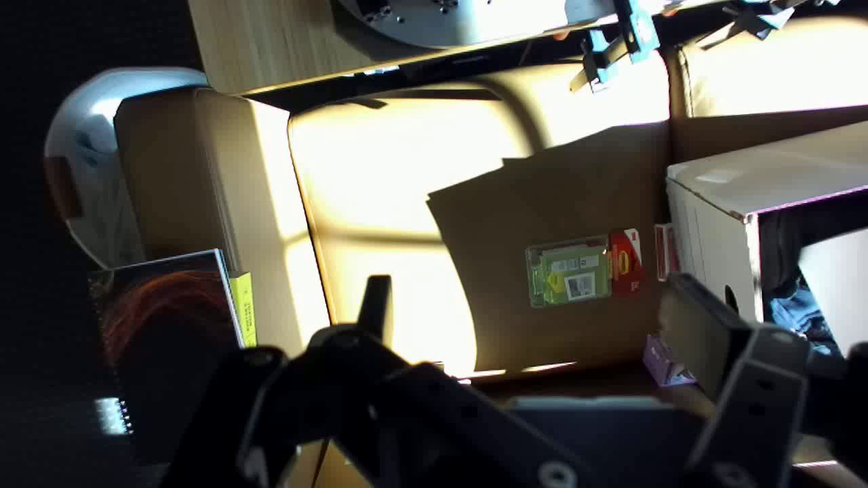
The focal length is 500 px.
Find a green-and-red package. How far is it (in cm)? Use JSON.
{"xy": [576, 272], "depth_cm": 74.2}
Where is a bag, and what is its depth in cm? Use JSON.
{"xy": [843, 284], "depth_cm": 53.5}
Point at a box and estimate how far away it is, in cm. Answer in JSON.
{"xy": [716, 250], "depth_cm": 58.1}
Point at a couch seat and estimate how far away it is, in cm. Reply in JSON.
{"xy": [379, 162], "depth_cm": 74.3}
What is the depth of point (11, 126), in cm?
112.1
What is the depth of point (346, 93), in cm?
77.4
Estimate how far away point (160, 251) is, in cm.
56.4
